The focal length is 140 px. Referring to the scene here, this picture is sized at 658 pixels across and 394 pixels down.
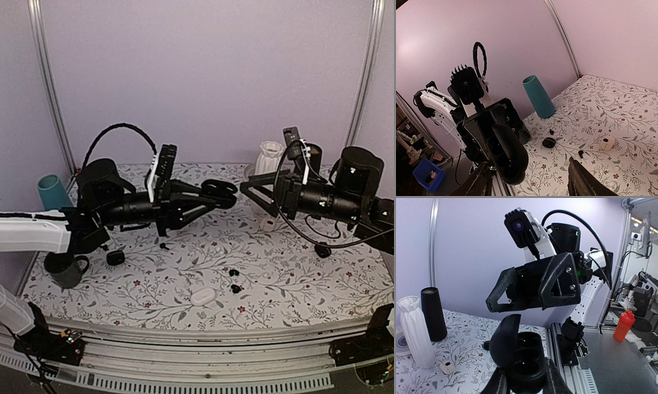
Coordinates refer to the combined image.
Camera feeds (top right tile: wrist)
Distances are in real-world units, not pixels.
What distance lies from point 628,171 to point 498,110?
0.40m

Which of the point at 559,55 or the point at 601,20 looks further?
the point at 559,55

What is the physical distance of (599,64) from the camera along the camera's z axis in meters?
0.71

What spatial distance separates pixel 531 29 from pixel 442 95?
594 millimetres

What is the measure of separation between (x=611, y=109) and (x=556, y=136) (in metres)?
0.27

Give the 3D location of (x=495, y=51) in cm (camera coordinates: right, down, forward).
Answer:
(-16.6, -24.0, 69.8)

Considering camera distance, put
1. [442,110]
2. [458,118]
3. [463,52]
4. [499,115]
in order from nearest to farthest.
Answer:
[499,115]
[458,118]
[442,110]
[463,52]

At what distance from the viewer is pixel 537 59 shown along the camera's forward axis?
79.6cm

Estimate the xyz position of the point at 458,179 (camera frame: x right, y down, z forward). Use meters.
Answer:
(-0.354, 0.425, 0.569)

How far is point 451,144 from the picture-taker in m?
0.73

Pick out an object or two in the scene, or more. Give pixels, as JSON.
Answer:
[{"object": "case", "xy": [506, 156]}]

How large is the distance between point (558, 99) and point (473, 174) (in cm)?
74.7

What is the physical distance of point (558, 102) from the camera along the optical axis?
0.77 metres

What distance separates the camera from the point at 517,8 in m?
0.67

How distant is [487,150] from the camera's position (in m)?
0.15

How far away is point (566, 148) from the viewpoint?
0.49 m

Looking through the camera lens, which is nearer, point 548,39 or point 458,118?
point 458,118

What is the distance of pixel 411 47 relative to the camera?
0.51m
